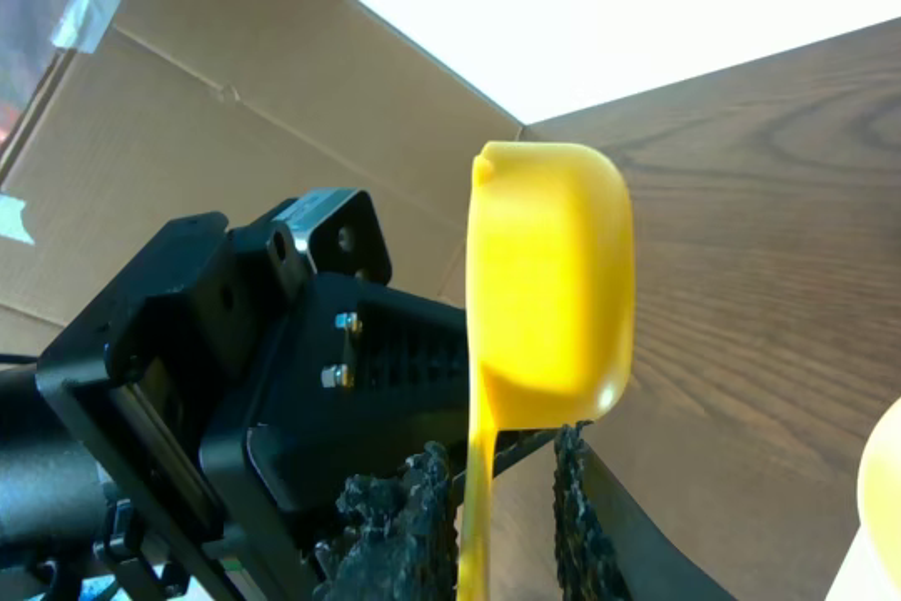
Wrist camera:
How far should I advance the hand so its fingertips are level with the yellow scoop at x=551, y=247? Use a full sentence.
To be level with the yellow scoop at x=551, y=247, the gripper must still advance 2.3 centimeters.

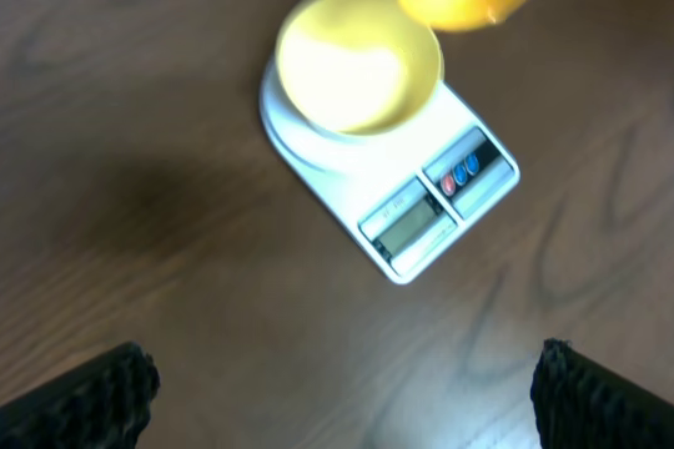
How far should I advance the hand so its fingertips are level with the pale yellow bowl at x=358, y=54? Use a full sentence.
To be level with the pale yellow bowl at x=358, y=54, the gripper must still advance 29.5 centimeters.

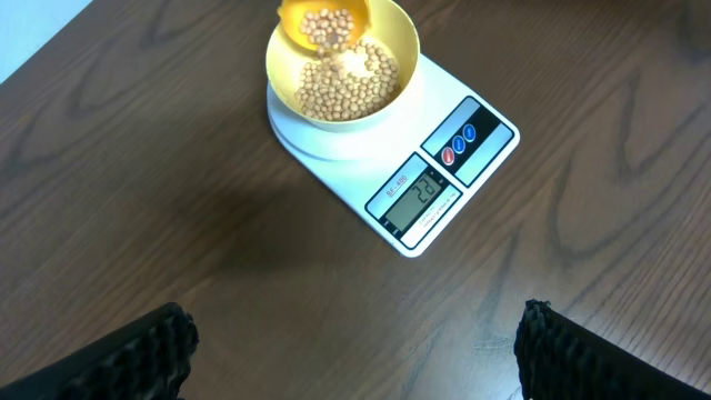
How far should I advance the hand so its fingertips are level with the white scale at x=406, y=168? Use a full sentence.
To be level with the white scale at x=406, y=168, the gripper must still advance 22.3 centimeters.

